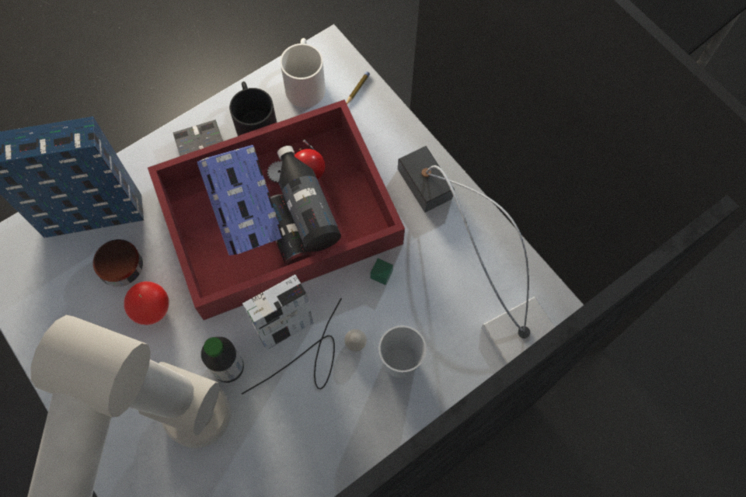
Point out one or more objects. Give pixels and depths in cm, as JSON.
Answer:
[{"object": "mug", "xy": [252, 109], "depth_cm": 157.3}, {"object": "cup", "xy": [402, 350], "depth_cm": 138.5}]

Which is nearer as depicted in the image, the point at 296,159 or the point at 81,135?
the point at 81,135

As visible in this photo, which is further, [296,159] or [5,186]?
[296,159]

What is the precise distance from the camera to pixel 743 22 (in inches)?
100.67

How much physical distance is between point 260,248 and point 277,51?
1232 mm

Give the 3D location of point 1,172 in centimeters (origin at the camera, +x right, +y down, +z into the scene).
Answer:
(-59.9, -12.2, 123.7)

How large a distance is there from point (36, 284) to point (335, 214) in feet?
1.883

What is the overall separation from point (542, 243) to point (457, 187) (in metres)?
0.601

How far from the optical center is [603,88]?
4.678 ft

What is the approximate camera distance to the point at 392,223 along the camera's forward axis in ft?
4.684

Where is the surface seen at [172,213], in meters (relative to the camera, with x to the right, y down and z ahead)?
(-0.381, -0.067, 1.459)

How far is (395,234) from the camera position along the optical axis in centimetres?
140.9

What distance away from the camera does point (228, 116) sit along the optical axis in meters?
1.575

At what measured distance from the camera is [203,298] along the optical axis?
1.347 metres

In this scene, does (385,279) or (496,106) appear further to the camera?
(496,106)

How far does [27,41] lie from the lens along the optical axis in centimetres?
251.7

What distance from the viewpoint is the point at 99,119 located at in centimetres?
240.6

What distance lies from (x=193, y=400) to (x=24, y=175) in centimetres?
47.0
